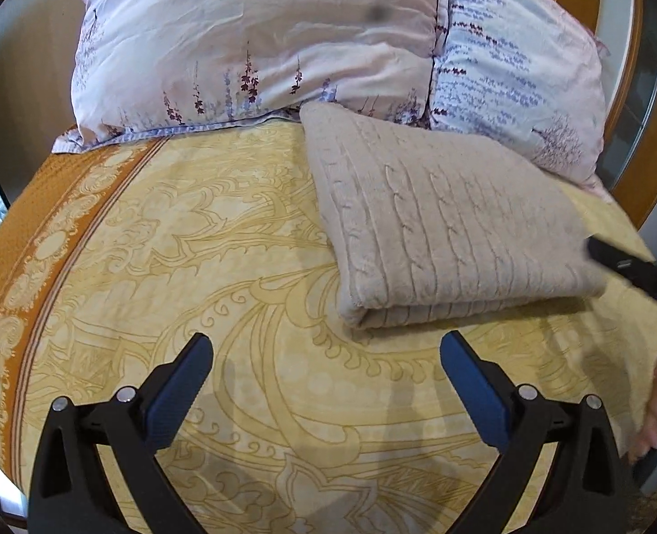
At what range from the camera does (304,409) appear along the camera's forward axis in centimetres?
11.7

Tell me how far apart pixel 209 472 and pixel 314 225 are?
0.167 metres

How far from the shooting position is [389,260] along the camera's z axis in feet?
0.399

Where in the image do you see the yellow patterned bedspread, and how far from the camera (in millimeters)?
(194, 253), 168 millimeters

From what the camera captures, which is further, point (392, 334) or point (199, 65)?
point (199, 65)

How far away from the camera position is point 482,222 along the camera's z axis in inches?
5.64

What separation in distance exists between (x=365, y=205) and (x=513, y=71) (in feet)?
1.140

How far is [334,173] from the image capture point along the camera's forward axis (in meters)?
0.150

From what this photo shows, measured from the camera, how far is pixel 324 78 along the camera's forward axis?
0.260 metres

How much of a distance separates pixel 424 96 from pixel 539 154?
0.201 metres

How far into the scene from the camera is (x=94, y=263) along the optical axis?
153 millimetres

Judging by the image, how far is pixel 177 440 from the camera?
3.81 inches

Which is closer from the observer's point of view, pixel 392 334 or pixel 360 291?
pixel 360 291

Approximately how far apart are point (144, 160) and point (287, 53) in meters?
0.203

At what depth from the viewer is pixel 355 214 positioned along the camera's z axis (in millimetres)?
132

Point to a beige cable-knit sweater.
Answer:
(446, 222)

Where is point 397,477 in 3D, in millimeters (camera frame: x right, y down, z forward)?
(31, 97, 97)

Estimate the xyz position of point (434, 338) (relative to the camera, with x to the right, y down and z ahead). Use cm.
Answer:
(6.0, 4.1, 14.6)
